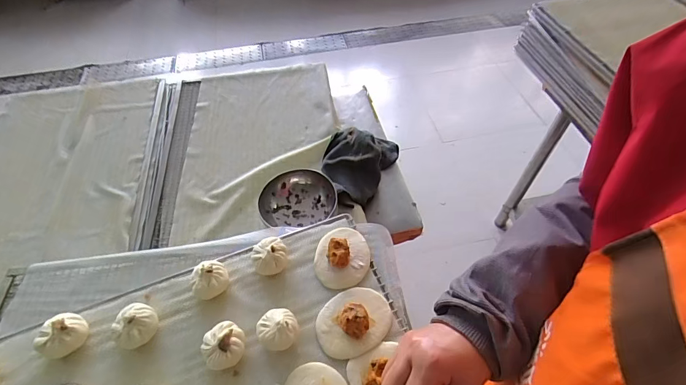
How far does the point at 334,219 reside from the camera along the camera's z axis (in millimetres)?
625

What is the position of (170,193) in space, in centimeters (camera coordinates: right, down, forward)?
(-36.1, 0.2, 76.0)

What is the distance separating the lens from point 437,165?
185.5 centimetres

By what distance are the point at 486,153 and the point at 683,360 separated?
1800mm

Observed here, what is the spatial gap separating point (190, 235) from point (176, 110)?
0.39 m

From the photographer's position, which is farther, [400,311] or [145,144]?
[145,144]

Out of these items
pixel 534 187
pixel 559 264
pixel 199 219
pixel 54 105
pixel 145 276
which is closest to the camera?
pixel 559 264

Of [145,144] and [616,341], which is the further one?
[145,144]

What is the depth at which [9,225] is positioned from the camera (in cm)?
71.4

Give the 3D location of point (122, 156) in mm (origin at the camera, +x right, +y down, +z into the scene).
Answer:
(-507, -83, 837)

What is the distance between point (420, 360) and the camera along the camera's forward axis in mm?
323

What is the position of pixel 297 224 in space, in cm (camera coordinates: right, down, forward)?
(-8.5, 6.0, 69.0)

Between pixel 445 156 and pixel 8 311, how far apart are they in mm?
1728

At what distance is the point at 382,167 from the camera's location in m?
0.84

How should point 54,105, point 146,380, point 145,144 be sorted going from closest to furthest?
point 146,380, point 145,144, point 54,105

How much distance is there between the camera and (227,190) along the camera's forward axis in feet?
2.49

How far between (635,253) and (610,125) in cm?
12.1

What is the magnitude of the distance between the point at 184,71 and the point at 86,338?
2.36 m

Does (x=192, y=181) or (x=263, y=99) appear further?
(x=263, y=99)

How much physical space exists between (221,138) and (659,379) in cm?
84.1

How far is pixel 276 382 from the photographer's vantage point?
46.7 centimetres

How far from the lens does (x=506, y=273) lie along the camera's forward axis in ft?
1.18

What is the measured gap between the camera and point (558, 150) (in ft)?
4.55
